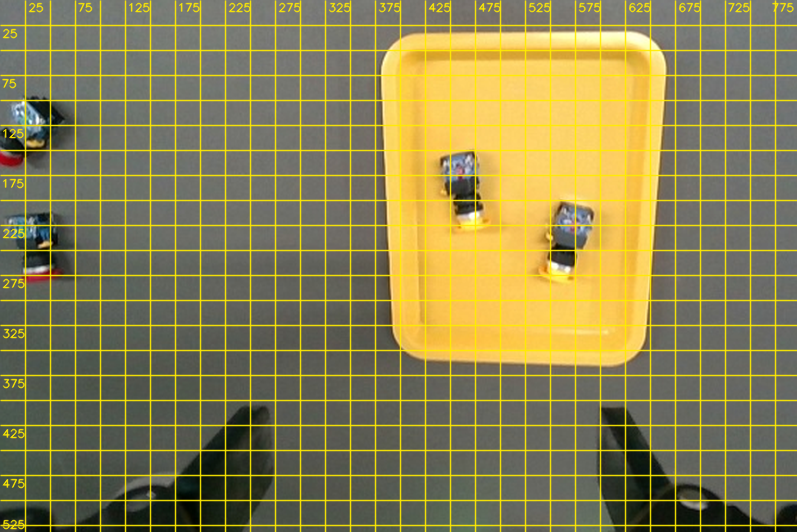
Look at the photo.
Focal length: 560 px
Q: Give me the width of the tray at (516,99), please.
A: About 26.6 centimeters.
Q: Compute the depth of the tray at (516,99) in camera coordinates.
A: About 55.2 centimeters.
